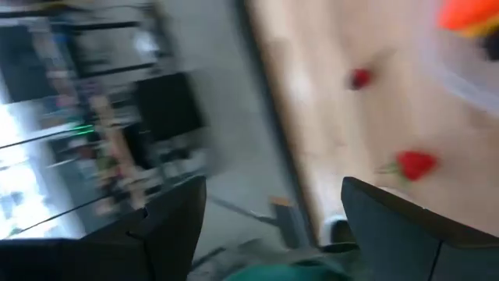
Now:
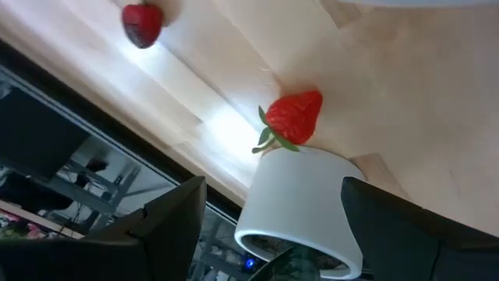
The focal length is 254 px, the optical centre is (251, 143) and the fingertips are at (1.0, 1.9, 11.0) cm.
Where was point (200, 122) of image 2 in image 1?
[344, 145]
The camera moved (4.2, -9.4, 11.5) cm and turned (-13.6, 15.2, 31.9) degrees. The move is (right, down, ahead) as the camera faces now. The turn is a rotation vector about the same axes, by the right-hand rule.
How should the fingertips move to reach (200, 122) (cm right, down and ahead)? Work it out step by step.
Match in image 1: (344, 145)
Lens distortion: small
Corrected for the turn = (344, 145) rotated by (13.6, -15.2, -31.9) degrees = (249, 57)
Shift in y = 57 - 122 = -65 px
Pixels from centre = 57 - 143 = -86 px
Depth = (focal length * move down - pixels from centre * move ahead) / shift = (254 * (-9.4) - (-86) * 11.5) / (-65) = (-2387.6 - (-989)) / (-65) = -1398.6 / (-65) = 21.5 cm
Right of the camera = (x - centre x) * depth / focal length = (200 - 251) * 21.5 / 254 = -4.3 cm
Down from the camera = (y - centre y) * depth / focal length = (122 - 143) * 21.5 / 254 = -1.8 cm
Offset = (right, down, depth) - fingertips = (-4.3, -1.8, 21.5) - (1.0, 1.9, 11.0) = (-5.3, -3.7, 10.5) cm
Would closing now pinch that exact spot? no
